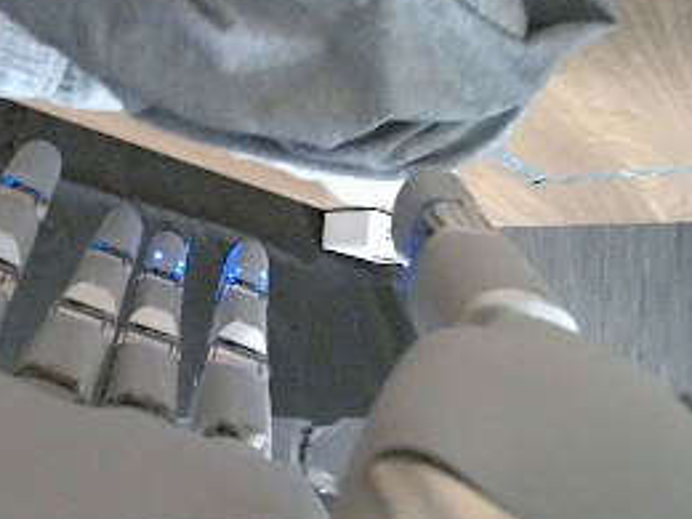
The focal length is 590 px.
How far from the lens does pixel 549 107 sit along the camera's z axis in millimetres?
422

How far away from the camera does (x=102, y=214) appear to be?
0.484 m

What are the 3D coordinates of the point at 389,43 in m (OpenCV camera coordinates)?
(0.012, -0.068, 0.213)

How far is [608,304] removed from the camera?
201.3 cm

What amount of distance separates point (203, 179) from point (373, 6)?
0.419 metres

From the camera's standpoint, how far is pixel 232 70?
196 millimetres

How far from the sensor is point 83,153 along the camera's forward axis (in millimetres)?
469

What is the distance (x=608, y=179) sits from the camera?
0.586 m

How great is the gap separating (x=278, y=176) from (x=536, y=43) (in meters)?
0.402

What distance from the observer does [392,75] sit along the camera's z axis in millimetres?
215

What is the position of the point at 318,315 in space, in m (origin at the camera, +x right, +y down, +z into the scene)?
(-0.042, 0.065, 0.757)

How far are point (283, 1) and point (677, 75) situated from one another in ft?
0.845

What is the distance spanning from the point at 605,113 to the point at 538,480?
0.414 metres

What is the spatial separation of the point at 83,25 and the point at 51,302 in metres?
0.313

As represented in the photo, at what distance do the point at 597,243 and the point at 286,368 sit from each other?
157.4 centimetres

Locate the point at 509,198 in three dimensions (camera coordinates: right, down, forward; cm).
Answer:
(15.8, -5.9, 67.7)

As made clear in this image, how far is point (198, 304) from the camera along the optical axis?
58.1 cm

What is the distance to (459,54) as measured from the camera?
23.2 centimetres
